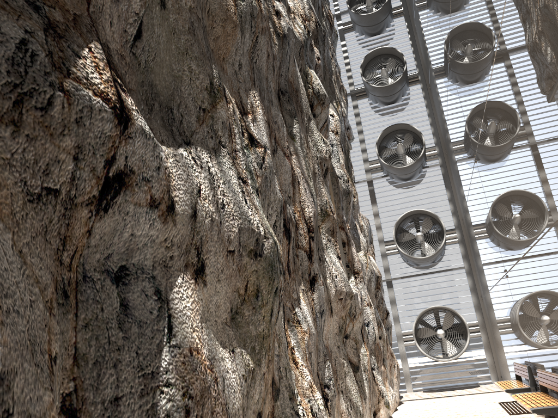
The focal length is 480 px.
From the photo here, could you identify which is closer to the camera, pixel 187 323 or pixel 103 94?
pixel 103 94

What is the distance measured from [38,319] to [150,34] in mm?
2143

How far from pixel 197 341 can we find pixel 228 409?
1.55 feet

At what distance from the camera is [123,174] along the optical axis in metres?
2.34

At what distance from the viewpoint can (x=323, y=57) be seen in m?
12.0

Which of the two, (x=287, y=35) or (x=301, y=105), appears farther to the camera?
(x=301, y=105)

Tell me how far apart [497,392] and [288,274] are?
32.4 feet

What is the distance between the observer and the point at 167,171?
2769 millimetres

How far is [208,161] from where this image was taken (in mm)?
3476

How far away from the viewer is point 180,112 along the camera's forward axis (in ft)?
11.1

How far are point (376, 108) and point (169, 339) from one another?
1693 centimetres

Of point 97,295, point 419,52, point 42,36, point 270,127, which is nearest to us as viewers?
point 42,36

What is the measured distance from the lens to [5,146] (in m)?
1.75

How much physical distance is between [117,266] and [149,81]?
133cm

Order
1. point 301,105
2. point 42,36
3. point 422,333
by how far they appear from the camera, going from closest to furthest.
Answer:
1. point 42,36
2. point 301,105
3. point 422,333

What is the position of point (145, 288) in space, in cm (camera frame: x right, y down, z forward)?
(-69, 41, 250)

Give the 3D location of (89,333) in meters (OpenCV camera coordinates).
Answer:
(-0.83, 0.54, 2.11)

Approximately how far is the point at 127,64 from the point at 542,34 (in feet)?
12.9

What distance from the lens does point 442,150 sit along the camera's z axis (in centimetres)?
1686

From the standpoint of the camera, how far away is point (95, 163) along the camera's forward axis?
7.09ft

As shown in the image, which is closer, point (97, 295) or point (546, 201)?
point (97, 295)

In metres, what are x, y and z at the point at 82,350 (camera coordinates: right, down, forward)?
(-0.83, 0.60, 2.05)

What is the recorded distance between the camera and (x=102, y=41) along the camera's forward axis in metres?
2.50
